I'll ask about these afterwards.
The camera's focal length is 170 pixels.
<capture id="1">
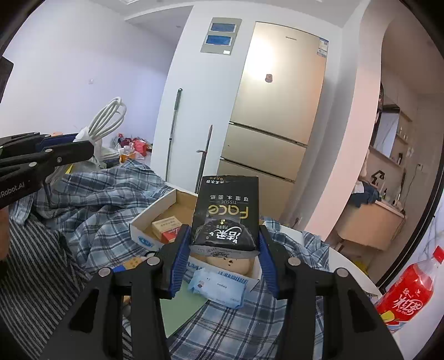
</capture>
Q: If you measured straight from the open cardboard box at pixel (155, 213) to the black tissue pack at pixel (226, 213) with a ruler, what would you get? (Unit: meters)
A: 0.280
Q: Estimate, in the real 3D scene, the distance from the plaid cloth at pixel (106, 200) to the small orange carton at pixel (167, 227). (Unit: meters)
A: 0.163
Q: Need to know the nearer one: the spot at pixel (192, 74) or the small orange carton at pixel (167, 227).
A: small orange carton at pixel (167, 227)
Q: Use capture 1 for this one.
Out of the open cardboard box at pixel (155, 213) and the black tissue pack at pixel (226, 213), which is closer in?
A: black tissue pack
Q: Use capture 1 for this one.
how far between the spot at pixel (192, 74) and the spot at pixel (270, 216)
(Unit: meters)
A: 1.535
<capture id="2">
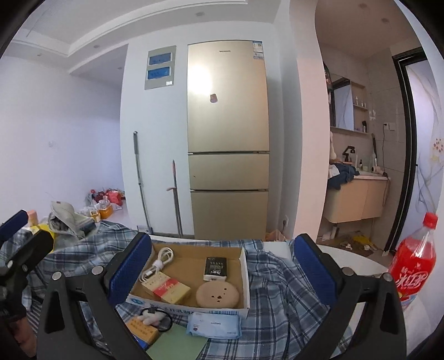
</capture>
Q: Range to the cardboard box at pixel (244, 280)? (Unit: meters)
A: 0.300
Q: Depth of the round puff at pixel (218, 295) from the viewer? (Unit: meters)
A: 0.271
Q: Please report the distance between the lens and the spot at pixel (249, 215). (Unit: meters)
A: 1.131
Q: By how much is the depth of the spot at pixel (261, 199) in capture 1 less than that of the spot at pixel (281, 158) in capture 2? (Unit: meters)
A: 0.424
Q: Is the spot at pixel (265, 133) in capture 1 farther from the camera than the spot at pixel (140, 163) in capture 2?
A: no
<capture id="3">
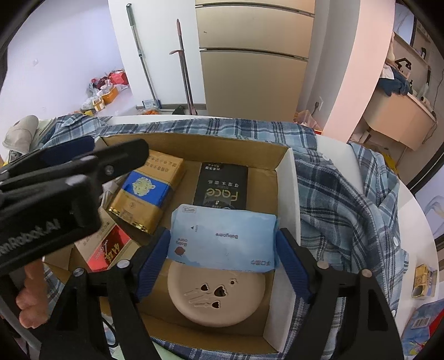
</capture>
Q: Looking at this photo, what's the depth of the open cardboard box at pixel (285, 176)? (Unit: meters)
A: 0.155
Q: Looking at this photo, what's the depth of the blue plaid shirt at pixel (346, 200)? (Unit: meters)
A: 0.135
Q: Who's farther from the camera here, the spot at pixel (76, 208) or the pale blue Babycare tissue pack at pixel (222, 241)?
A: pale blue Babycare tissue pack at pixel (222, 241)
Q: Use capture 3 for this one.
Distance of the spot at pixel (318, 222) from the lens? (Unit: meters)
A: 0.149
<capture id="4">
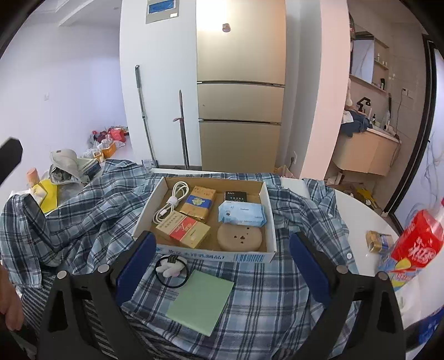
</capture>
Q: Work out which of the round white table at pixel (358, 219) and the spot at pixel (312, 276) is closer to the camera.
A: spot at pixel (312, 276)
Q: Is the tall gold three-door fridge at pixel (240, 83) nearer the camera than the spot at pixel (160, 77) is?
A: yes
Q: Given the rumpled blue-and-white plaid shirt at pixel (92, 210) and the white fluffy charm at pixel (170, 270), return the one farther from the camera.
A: rumpled blue-and-white plaid shirt
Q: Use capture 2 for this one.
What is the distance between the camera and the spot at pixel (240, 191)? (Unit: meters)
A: 1.099
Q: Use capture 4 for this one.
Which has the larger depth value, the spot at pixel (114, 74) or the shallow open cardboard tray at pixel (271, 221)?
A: spot at pixel (114, 74)
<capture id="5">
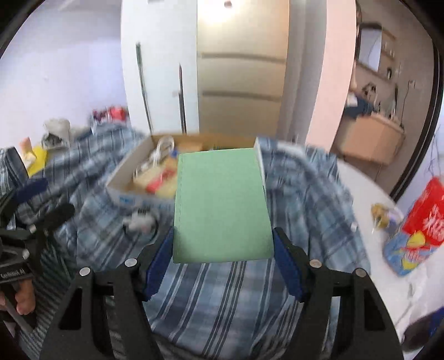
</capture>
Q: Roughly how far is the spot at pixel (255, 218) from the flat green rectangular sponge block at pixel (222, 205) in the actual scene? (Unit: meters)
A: 0.026
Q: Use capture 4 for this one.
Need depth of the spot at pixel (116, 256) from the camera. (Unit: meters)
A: 0.251
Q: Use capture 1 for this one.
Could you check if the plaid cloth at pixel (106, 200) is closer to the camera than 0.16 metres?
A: no
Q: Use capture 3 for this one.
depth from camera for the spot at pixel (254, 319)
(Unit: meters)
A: 0.110
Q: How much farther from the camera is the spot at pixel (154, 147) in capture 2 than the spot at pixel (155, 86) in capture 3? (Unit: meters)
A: 0.258
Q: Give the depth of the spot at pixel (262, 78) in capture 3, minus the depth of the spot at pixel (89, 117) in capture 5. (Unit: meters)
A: -1.384
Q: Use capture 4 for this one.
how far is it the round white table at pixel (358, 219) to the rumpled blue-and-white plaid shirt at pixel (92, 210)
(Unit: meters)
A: 0.664
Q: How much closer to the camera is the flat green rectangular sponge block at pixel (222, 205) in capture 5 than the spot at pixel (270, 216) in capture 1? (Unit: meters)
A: 1.023
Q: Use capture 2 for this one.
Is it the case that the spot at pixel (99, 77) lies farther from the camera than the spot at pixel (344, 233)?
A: yes
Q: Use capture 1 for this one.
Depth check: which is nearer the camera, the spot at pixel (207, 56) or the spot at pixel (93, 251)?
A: spot at pixel (93, 251)
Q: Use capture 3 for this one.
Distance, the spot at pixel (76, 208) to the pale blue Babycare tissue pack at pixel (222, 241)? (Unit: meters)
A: 0.088
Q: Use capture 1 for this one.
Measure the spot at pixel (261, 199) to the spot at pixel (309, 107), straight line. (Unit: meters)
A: 0.687
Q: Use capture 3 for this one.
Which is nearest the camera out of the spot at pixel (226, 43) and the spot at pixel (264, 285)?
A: spot at pixel (264, 285)
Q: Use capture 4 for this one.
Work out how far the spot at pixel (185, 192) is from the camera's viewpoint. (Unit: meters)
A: 0.392
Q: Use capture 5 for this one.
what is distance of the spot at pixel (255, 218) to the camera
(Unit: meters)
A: 0.118
